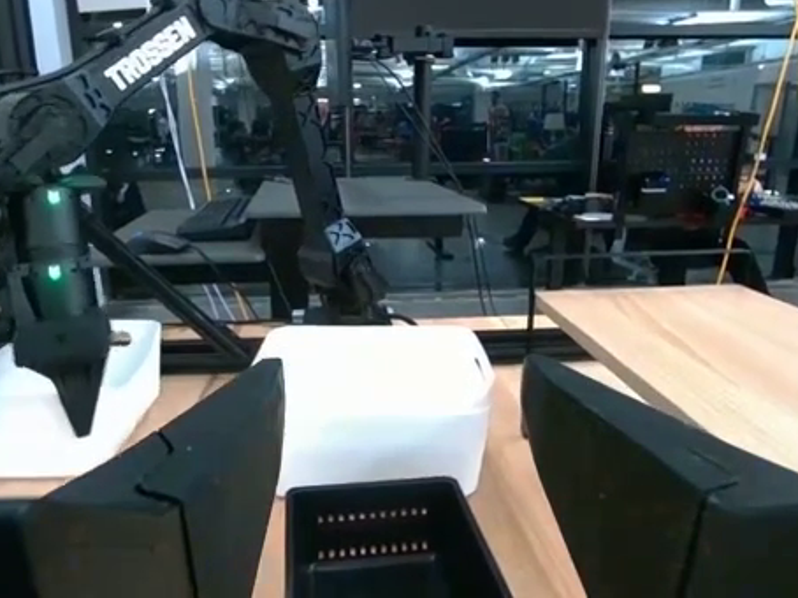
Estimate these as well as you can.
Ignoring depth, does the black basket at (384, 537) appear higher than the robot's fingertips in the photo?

No.

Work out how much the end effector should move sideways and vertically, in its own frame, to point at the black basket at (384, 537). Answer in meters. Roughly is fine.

To center the black basket at (384, 537) on the tool axis, the gripper moves 0.01 meters right and 0.24 meters down.

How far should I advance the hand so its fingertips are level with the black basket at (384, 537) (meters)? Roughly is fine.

The approach depth from the fingertips to the black basket at (384, 537) is about 0.20 meters.

